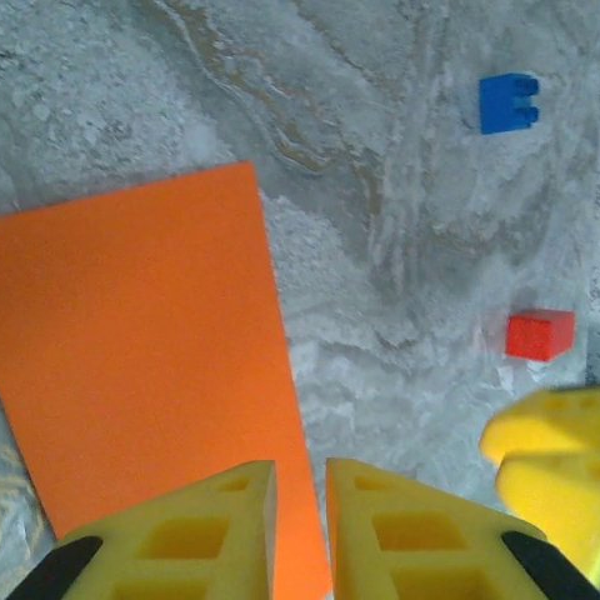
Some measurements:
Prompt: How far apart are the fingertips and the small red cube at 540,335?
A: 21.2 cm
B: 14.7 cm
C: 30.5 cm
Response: C

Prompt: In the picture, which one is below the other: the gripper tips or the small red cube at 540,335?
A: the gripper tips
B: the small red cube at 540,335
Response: A

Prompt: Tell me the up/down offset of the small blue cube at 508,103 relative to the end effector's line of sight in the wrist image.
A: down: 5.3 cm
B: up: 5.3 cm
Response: B

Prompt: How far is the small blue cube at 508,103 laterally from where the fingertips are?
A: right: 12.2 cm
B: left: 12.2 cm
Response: A

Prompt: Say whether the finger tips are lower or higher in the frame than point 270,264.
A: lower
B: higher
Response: A

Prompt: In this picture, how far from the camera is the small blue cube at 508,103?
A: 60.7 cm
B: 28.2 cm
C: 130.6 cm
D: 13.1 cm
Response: B

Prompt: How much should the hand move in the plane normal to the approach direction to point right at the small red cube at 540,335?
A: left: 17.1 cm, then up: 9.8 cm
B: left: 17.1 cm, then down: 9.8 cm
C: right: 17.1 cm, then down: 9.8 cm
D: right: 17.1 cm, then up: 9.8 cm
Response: C

